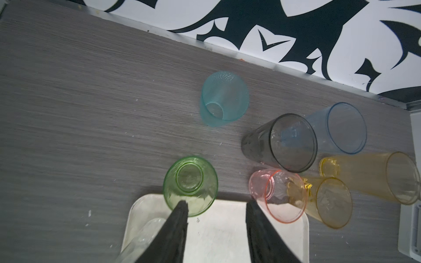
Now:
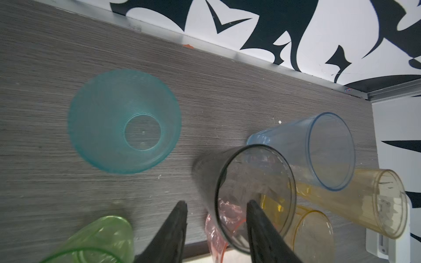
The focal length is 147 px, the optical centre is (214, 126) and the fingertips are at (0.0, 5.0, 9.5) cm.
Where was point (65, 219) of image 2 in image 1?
[170, 157]
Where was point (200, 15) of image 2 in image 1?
[252, 39]
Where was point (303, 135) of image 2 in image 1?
[323, 116]
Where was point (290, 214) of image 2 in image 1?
[311, 160]
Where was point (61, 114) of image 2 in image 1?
[171, 98]
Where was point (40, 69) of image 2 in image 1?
[163, 73]
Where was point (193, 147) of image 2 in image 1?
[243, 128]
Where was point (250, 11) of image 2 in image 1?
[289, 36]
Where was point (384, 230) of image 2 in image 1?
[395, 195]
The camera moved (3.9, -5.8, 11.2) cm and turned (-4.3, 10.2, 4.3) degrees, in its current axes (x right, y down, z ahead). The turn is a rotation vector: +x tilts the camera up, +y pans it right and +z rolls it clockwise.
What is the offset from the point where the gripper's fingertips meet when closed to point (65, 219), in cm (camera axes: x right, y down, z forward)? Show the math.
Same point in image 1: (170, 157)
Lens distortion: small
Without the rotation = (170, 157) rotated by (4.3, -10.2, -4.3) degrees = (143, 152)
Parallax in x = 143 - 65 = 78 px
Pixels from centre = 143 - 214 = -71 px
Depth = (focal length * move right - pixels from centre * move ahead) / parallax = (147 * 3.9 - (-71) * 11.2) / 78 = (573.3 - (-795.2)) / 78 = 1368.5 / 78 = 17.5 cm
Right of the camera: about -17.8 cm
Down from the camera: about 10.3 cm
Offset = (right, down, depth) - fingertips = (-17.8, 10.3, 17.5) - (0.0, 5.0, 9.5) = (-17.8, 5.3, 8.0) cm
Is that point where the fingertips would close? no
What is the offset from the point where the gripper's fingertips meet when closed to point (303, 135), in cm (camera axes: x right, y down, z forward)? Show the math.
Same point in image 1: (323, 116)
Lens distortion: small
Without the rotation = (323, 116) rotated by (4.3, -10.2, -4.3) degrees = (286, 100)
Parallax in y = 100 - 135 = -35 px
Pixels from centre = 100 - 126 = -26 px
Depth = (focal length * move down - pixels from centre * move ahead) / parallax = (147 * (-5.8) - (-26) * 11.2) / (-35) = (-852.6 - (-291.2)) / (-35) = -561.4 / (-35) = 16.0 cm
Right of the camera = (x - centre x) * depth / focal length = (303 - 214) * 16.0 / 147 = 9.7 cm
Down from the camera = (y - centre y) * depth / focal length = (135 - 126) * 16.0 / 147 = 1.0 cm
Offset = (right, down, depth) - fingertips = (9.7, 1.0, 16.0) - (0.0, 5.0, 9.5) = (9.7, -4.0, 6.5) cm
Is that point where the fingertips would close? no
